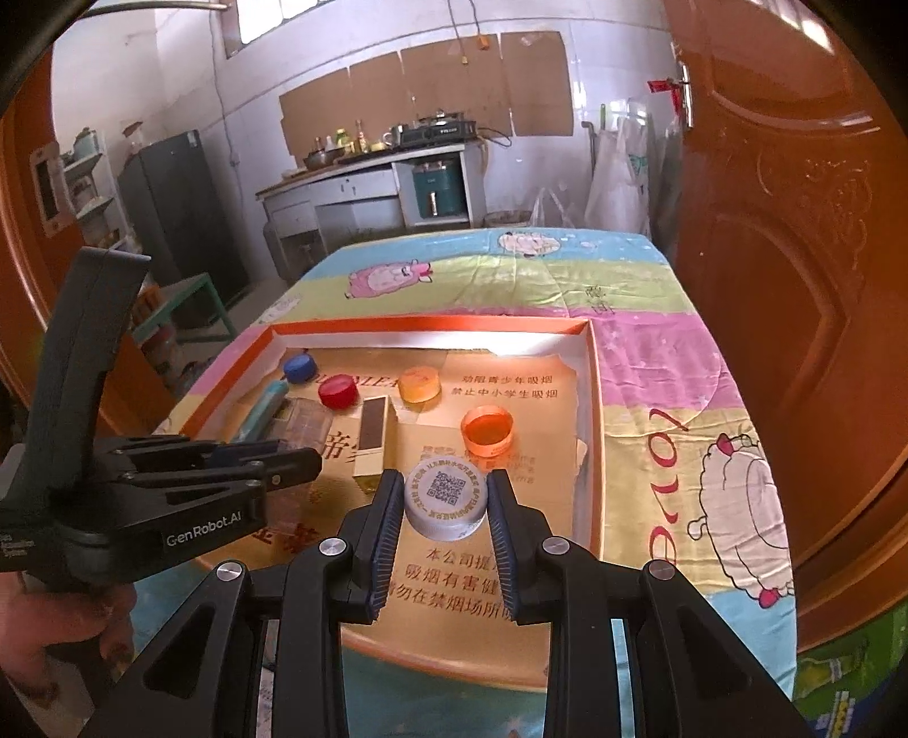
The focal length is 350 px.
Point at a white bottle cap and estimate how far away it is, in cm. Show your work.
Position in the image: (446, 495)
Edges: (446, 456), (446, 541)
Span in pixels = 541 - 456 = 85 px
Actual span ≈ 3.0 cm
Distance = focal length * actual span / span in pixels = 350 * 3.0 / 85 = 12.4 cm
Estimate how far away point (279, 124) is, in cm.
167.0
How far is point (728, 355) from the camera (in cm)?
55.4
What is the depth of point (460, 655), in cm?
12.3
